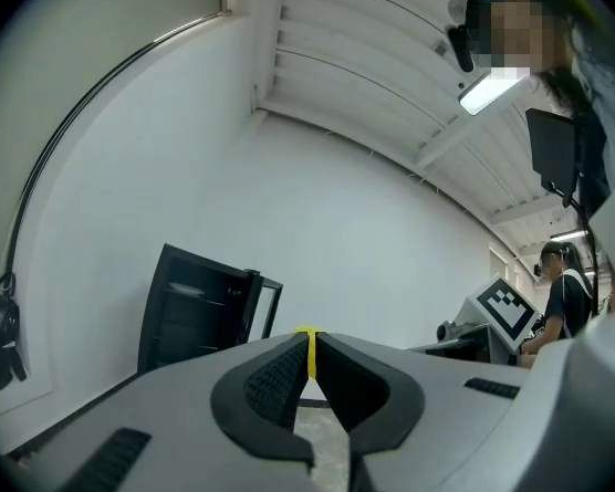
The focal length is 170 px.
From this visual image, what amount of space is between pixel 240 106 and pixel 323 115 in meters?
0.867

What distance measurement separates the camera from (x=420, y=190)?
1.819m

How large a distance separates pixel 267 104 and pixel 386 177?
156.1cm

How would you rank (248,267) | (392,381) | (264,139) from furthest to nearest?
(264,139) → (248,267) → (392,381)

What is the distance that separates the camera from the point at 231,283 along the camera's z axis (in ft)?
2.257

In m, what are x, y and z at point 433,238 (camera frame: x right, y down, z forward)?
(1.506, -0.097, 1.716)

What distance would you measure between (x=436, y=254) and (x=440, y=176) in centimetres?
109.7

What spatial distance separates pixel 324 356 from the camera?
0.304 feet

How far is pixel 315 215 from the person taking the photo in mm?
1464

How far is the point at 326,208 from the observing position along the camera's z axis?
1497 mm

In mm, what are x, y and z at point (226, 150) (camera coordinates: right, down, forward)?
(-779, -908, 1392)

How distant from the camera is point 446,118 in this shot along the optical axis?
114.9 cm

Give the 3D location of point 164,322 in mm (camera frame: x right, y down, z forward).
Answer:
(-735, 386, 662)

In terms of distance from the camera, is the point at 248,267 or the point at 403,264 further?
the point at 403,264

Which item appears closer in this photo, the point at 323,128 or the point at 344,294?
the point at 344,294

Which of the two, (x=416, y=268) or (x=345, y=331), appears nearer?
(x=345, y=331)

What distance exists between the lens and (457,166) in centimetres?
157.9

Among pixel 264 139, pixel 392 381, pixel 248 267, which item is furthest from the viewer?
pixel 264 139

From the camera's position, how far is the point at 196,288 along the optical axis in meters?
0.703

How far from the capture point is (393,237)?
159.0 cm

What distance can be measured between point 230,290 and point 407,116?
2169 millimetres

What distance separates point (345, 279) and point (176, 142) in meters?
1.570

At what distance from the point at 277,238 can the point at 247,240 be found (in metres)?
0.242
